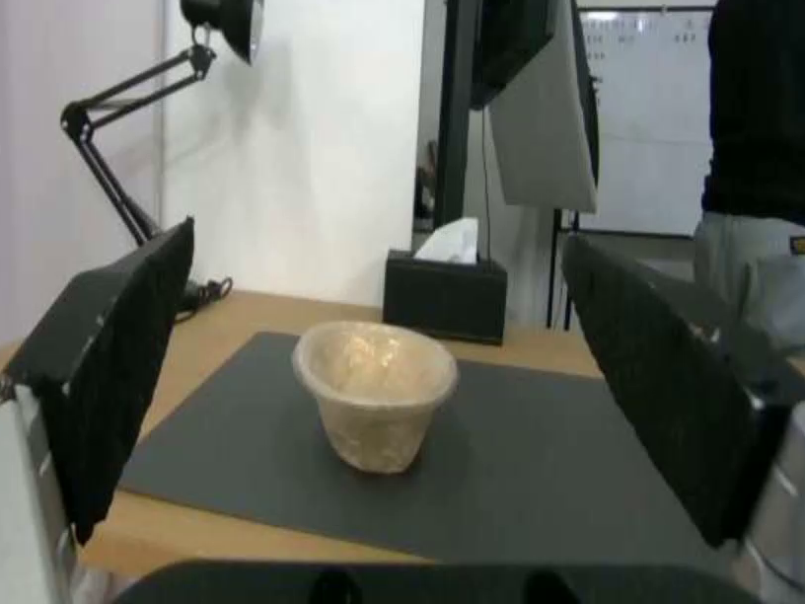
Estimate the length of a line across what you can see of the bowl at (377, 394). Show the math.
Real span: about 13.7 cm
Edge pixels: (295, 346), (429, 424)
Span in the image = sqrt((429 - 295)^2 + (424 - 346)^2) = 155 px
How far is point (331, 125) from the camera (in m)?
0.96
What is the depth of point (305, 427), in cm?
49.8
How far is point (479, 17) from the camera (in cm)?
100.1
